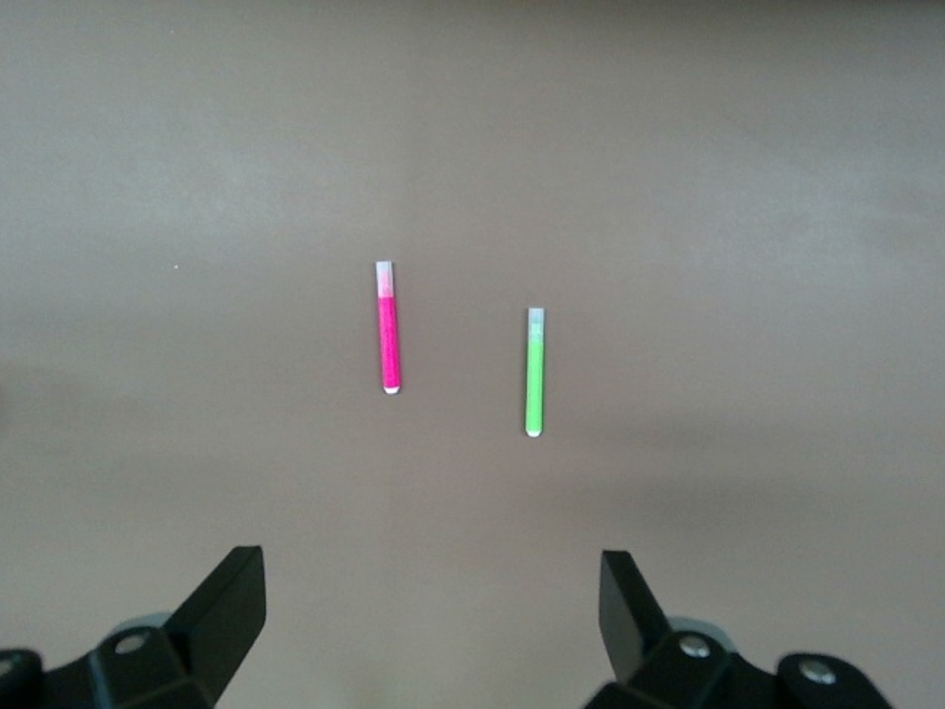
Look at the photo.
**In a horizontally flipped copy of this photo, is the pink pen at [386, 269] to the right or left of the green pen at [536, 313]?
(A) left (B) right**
(B) right

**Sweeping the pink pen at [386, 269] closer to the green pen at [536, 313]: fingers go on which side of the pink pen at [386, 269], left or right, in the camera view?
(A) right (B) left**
(B) left

